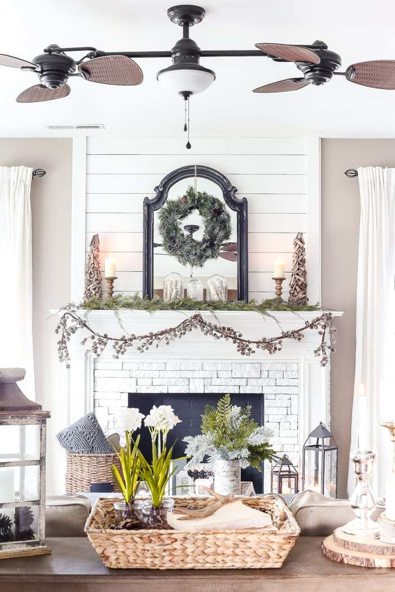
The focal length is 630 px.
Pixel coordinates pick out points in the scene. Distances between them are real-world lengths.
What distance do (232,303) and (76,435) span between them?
147 centimetres

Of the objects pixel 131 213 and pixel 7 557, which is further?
pixel 131 213

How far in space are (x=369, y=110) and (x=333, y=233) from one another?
3.33 feet

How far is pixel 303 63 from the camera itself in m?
2.70

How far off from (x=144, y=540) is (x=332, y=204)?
3.95m

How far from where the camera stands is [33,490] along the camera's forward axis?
1704mm

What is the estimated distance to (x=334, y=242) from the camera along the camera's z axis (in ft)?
16.5

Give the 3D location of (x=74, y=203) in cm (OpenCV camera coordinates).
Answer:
(-99, -74, 503)

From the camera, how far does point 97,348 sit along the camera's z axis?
476 cm

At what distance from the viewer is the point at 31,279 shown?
16.4 ft

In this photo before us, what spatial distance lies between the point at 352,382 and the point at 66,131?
3.00 metres

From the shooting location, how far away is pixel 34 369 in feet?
16.3

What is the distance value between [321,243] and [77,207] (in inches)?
77.7

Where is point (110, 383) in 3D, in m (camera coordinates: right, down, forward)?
(-0.67, 0.68, 4.91)

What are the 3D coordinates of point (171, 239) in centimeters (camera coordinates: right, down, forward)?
(-21, -44, 493)

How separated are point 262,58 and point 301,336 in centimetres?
201

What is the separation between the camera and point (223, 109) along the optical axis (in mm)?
4500

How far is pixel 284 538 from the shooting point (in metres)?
1.50

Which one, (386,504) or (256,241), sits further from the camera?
(256,241)

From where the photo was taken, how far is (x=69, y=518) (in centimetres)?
212

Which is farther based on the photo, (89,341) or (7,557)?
(89,341)
